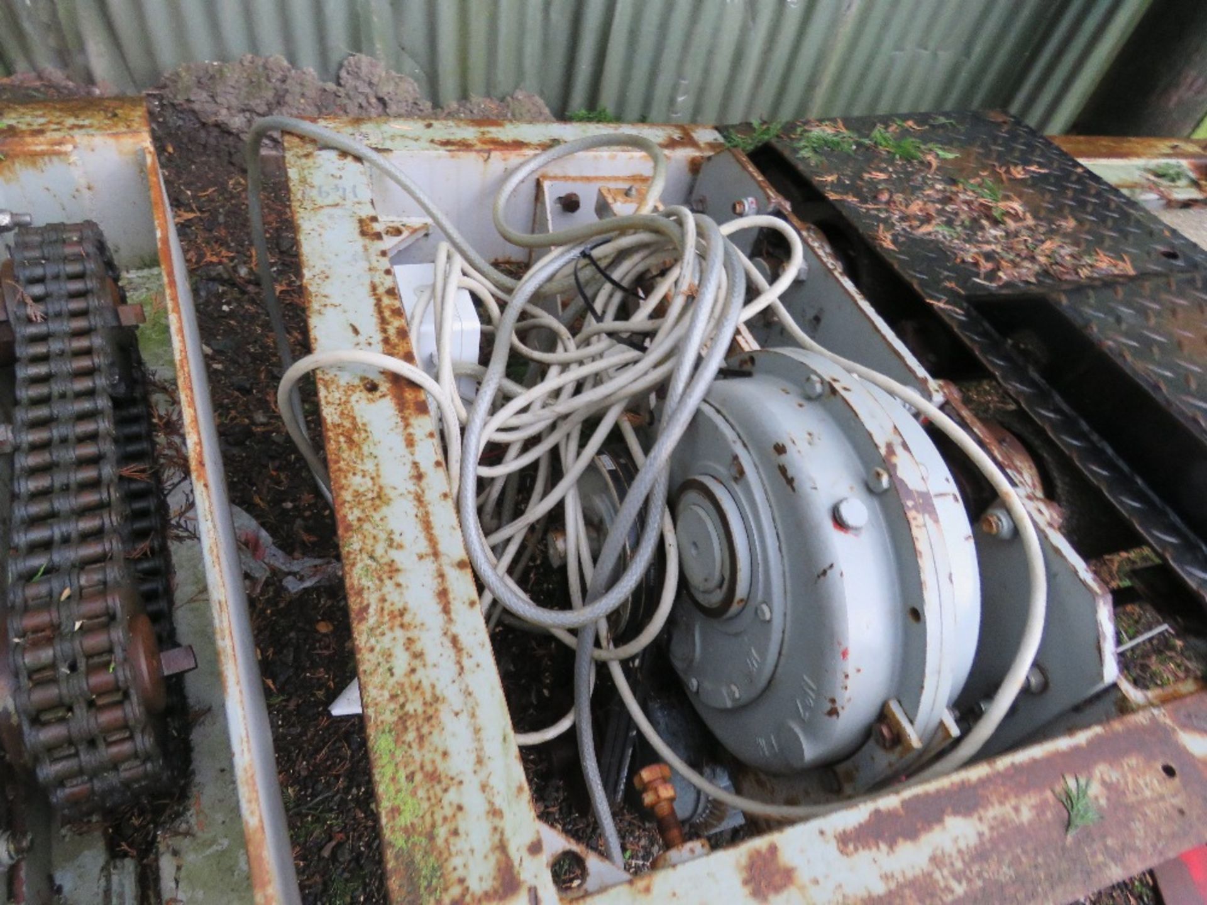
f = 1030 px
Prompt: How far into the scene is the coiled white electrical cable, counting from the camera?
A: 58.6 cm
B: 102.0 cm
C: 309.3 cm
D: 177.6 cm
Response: B

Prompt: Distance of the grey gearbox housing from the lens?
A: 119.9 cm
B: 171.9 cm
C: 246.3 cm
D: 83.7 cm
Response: D

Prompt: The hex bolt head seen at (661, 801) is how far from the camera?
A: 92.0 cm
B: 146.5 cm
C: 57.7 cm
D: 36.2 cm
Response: A

